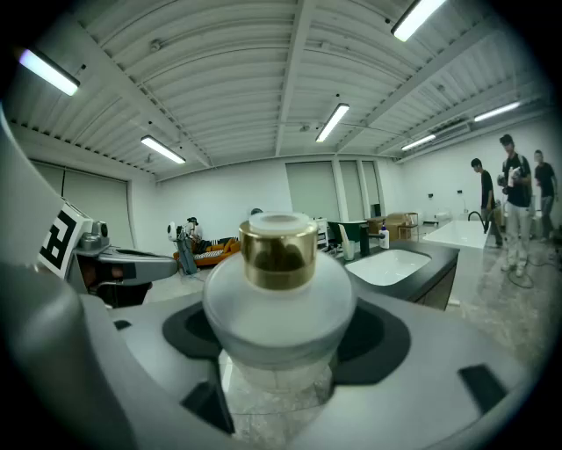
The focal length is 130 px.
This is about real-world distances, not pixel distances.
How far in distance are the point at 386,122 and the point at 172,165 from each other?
546.0 centimetres

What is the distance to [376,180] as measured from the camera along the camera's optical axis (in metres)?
3.915

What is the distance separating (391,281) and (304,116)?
2.757 metres

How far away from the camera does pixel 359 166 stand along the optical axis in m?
3.715

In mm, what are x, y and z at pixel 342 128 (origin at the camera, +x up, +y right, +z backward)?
(2199, 1428, -2524)

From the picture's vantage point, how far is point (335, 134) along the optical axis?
2754 millimetres

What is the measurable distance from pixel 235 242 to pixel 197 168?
228.4cm

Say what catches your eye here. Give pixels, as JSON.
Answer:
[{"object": "counter", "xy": [435, 263]}, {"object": "round frosted white bottle", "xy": [278, 299]}]

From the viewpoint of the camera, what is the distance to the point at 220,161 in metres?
3.156

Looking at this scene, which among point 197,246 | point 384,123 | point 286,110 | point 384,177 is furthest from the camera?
point 384,177

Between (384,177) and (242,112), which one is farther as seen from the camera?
(384,177)

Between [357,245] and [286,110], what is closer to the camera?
[286,110]

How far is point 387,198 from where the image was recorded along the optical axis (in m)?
3.764

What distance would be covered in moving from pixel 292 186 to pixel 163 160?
11.452 feet

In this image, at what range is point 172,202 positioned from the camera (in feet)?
10.403

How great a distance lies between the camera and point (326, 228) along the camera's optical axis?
3.208 m

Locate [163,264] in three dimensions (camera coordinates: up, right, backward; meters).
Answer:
(-0.056, -0.163, -0.145)

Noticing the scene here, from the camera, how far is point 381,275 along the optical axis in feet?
1.746
